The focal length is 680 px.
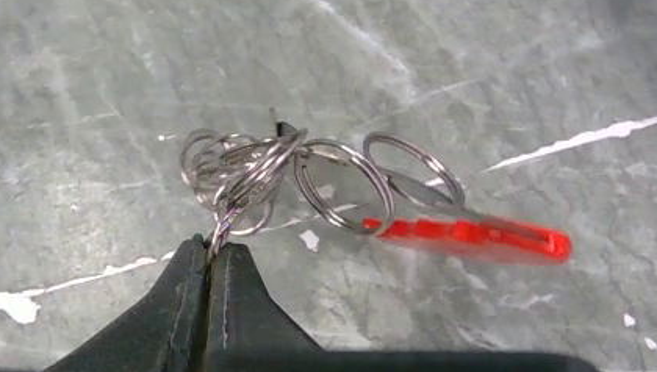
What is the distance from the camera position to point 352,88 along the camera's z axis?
285 mm

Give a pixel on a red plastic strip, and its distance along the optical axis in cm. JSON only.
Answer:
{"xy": [471, 232], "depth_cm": 26.8}

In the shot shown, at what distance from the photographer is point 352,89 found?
284 millimetres

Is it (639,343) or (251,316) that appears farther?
(639,343)

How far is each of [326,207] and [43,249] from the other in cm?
12.2

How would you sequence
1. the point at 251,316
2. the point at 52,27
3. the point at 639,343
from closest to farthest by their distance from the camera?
the point at 251,316
the point at 639,343
the point at 52,27

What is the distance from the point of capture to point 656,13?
285mm

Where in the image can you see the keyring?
[244,171]

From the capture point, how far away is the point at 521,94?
282 millimetres

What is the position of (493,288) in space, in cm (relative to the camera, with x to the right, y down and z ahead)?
(6.2, 3.9, 27.1)

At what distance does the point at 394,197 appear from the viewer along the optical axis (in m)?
0.276

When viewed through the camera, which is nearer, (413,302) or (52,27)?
(413,302)

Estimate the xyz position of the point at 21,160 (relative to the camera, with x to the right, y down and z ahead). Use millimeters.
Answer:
(-136, -11, 285)

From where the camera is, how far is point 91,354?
0.083 metres

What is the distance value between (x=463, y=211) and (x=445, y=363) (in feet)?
0.788

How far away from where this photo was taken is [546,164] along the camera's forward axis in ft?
0.911

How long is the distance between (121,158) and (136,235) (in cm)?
3.4

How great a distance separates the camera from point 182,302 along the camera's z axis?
0.103 meters

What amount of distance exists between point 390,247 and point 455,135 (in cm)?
5.2
